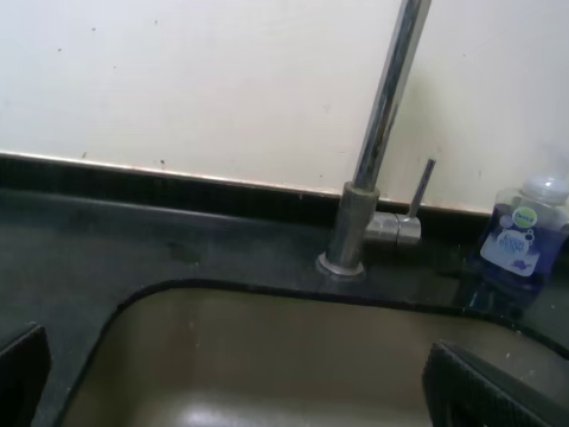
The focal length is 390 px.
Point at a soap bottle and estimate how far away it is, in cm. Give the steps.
Location: (535, 221)
Edge pixels: (501, 282), (563, 157)
Size in the image = √((563 − 501)² + (282 − 157)²) = 140 px
True size ≈ 15.2 cm
Distance = focal length × true size ÷ size in the image = 390 × 15.2 ÷ 140 = 42.3 cm
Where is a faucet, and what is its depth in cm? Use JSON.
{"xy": [363, 224], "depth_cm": 40.0}
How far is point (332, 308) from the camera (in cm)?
39.6
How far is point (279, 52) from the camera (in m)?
0.44
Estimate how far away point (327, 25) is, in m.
0.43
